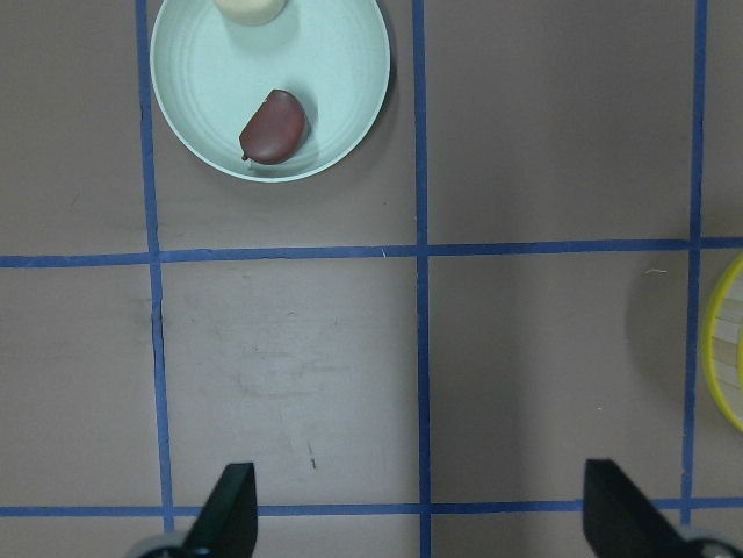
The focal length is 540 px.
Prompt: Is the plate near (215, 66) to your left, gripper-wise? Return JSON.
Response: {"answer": true}

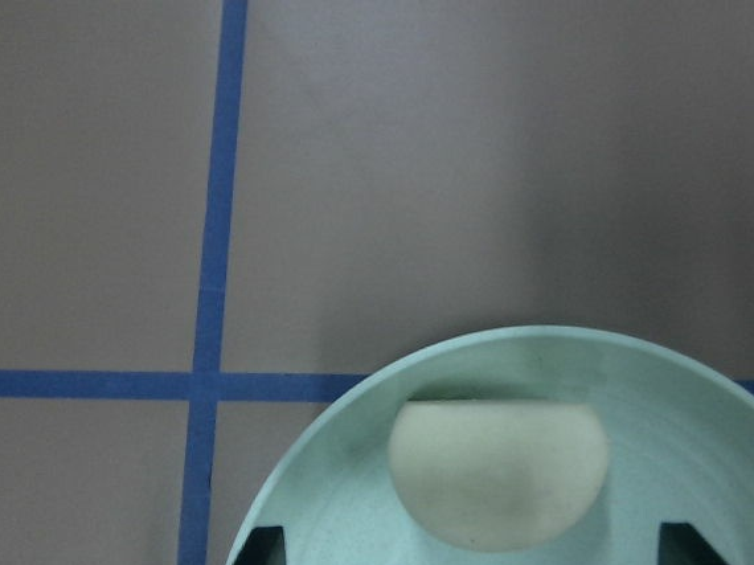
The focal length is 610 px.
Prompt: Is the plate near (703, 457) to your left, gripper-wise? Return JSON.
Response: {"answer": false}

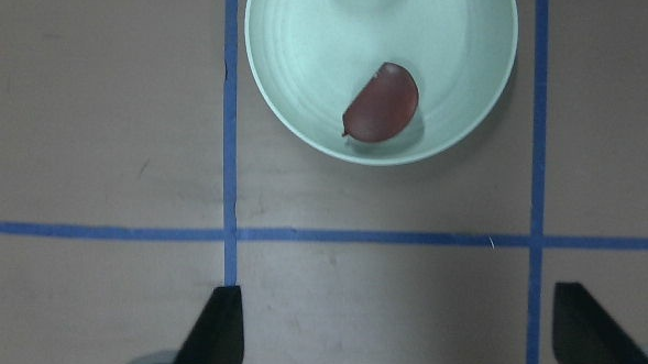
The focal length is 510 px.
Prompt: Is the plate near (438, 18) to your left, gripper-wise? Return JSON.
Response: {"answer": false}

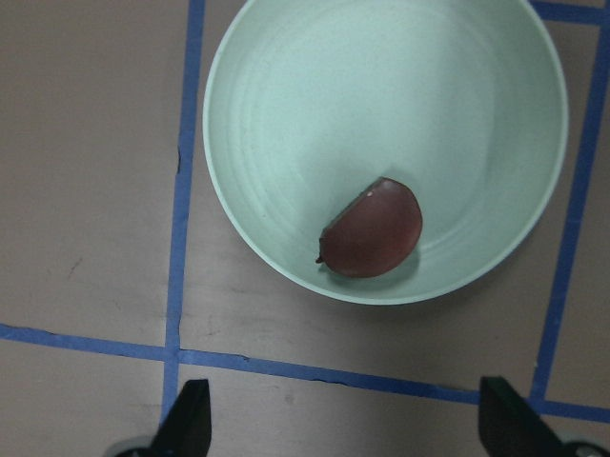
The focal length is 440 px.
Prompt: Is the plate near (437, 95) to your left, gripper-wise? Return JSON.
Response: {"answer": false}

